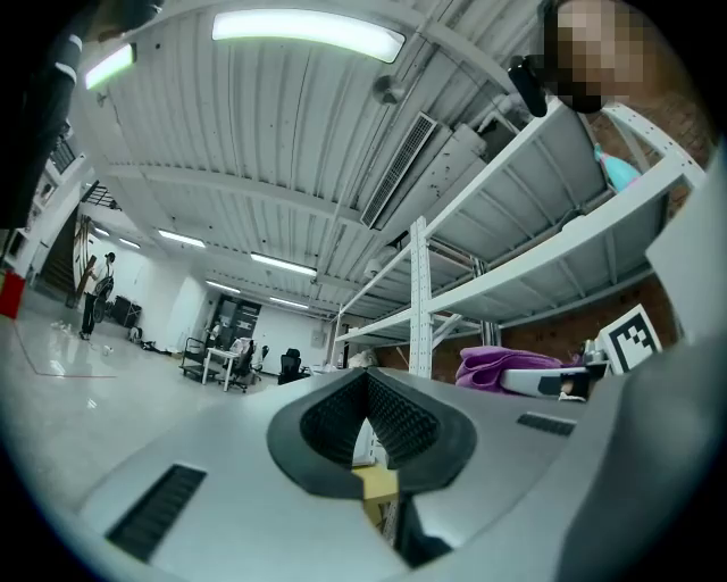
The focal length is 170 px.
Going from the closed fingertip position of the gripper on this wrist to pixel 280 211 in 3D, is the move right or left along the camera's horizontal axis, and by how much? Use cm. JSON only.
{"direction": "left", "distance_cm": 121.6}

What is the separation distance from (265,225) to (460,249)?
2772 mm

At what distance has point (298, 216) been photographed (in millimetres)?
2281

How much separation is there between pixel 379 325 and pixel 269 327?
5160 mm

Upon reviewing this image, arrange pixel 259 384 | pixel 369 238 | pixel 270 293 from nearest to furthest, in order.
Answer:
pixel 369 238 < pixel 259 384 < pixel 270 293

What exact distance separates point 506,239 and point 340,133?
1.61 m

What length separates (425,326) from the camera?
70.0 cm

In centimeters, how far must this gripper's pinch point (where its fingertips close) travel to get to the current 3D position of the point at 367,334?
163.2

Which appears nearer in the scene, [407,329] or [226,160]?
[407,329]

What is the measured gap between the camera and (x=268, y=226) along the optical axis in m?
2.51

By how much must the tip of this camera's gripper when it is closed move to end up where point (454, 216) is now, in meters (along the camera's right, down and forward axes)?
(0.439, -0.396, 0.642)

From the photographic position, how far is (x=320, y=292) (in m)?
4.95

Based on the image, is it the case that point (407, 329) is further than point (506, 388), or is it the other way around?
point (407, 329)

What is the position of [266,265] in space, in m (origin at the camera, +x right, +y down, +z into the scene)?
(-2.173, -0.463, 3.506)

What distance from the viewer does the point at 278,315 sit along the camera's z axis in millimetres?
5306

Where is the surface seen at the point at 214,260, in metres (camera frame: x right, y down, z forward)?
(-4.109, -0.694, 3.799)

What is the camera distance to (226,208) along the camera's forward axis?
2124 millimetres

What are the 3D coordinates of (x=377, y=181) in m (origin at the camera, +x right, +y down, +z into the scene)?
(0.152, -1.168, 1.732)

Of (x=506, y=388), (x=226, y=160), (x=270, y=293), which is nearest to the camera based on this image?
(x=506, y=388)

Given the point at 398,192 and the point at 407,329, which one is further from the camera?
the point at 398,192

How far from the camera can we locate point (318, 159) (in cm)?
150.5

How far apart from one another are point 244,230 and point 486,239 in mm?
3388

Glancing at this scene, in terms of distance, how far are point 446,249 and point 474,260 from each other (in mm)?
304

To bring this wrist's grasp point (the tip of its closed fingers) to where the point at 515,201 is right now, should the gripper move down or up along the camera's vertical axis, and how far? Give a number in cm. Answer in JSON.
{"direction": "up", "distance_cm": 44.4}

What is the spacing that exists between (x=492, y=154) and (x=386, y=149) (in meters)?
0.94

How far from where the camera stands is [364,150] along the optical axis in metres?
1.40

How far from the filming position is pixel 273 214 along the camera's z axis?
2.26 metres
